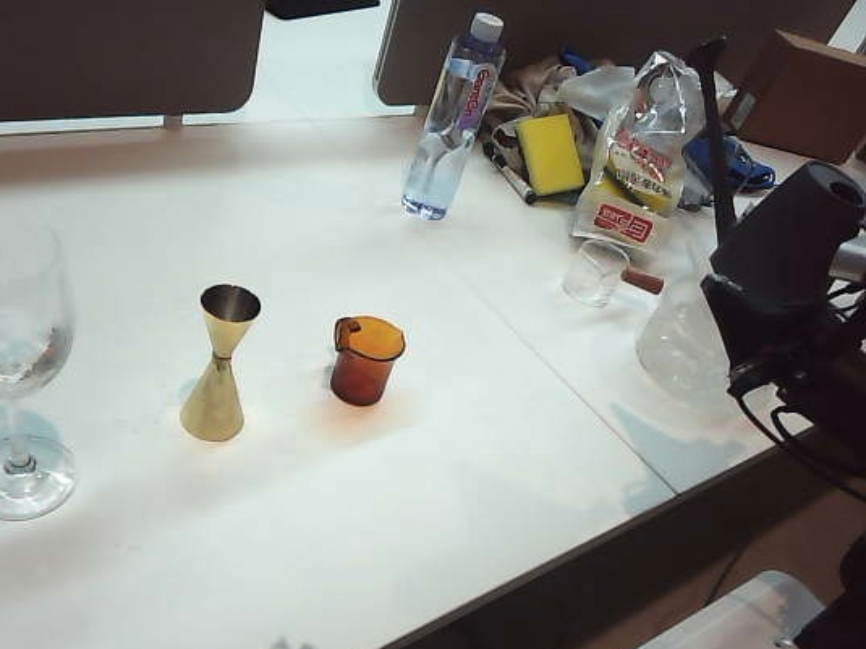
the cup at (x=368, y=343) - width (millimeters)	50
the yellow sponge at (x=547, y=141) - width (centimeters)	7.2
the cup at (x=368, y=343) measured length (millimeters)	79
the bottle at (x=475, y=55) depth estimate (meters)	0.801
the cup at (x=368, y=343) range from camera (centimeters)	65.7
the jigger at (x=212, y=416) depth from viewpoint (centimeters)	59.1
